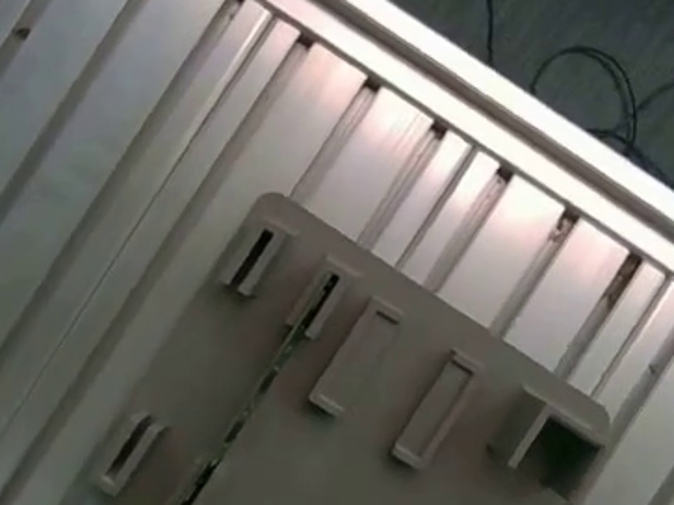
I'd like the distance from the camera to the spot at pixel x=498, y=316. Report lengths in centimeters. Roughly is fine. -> 37 centimeters
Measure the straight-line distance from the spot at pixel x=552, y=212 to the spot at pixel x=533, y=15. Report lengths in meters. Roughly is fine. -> 0.95 meters
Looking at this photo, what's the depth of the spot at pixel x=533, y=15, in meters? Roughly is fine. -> 1.22 meters
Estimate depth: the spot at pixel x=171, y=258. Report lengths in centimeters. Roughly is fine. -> 37 centimeters
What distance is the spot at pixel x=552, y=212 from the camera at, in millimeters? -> 369 millimeters
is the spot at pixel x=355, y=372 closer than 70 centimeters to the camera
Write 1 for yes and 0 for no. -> 1
